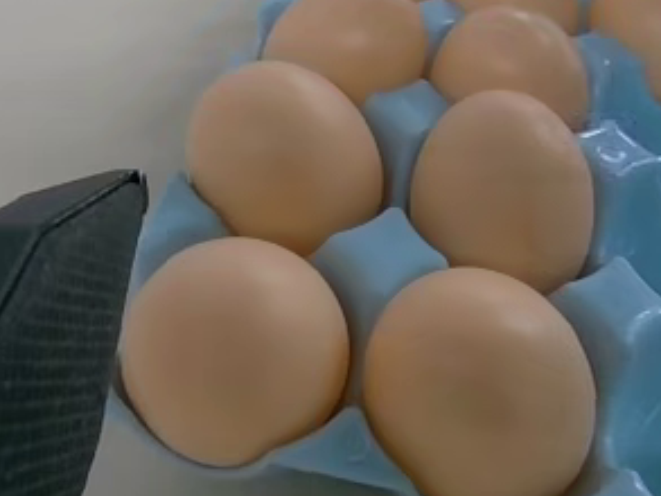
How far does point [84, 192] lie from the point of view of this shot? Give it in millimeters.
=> 90mm
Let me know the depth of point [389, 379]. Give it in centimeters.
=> 12.3cm
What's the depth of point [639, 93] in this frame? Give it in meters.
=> 0.193m
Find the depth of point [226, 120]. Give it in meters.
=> 0.148m
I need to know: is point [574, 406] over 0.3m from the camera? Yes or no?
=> no
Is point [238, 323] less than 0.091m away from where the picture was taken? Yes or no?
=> no
